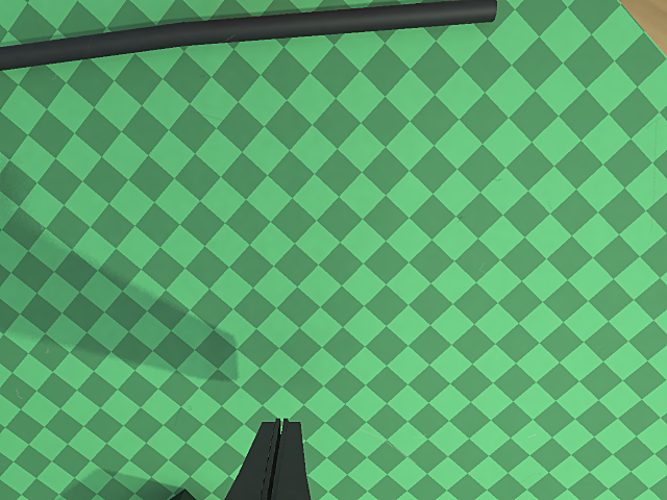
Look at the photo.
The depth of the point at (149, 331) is 116 millimetres.
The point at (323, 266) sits 110 millimetres from the camera.
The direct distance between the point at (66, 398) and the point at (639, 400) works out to 157 millimetres.
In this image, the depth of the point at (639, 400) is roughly 117 millimetres.
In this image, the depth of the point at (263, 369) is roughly 118 millimetres.
